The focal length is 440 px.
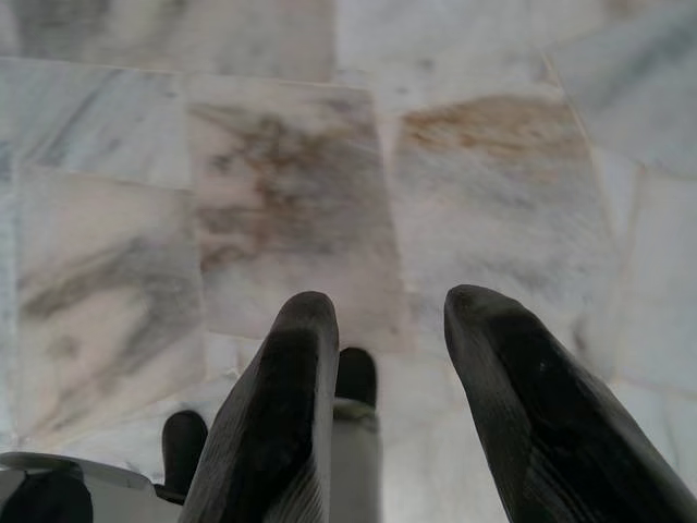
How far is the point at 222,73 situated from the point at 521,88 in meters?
0.522

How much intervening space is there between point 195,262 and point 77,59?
50.7 cm

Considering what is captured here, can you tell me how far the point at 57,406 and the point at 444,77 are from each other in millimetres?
818

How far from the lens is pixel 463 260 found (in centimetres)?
67.8

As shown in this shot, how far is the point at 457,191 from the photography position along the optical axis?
2.278ft

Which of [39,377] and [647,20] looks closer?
[39,377]

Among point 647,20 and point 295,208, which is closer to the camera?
point 295,208

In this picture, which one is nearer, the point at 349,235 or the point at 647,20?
the point at 349,235

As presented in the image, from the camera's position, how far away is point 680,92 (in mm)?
759

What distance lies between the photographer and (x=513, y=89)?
0.723 meters

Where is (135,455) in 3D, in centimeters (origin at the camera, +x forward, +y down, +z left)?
(67.0, 29.7, 32.4)

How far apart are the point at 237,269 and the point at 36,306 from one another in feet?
1.122

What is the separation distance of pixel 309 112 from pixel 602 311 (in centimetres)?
55.9

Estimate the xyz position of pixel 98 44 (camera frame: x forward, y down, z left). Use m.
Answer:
(0.856, -0.426, 0.489)

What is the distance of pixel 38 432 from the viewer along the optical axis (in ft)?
2.250

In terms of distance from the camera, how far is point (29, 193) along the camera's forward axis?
764 mm

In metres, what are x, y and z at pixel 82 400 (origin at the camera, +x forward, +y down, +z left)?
(0.688, 0.218, 0.417)

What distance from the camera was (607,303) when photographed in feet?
2.164

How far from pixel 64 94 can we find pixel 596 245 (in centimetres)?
98.2

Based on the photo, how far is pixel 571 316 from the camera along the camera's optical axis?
659 millimetres

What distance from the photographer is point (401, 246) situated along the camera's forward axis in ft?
2.252
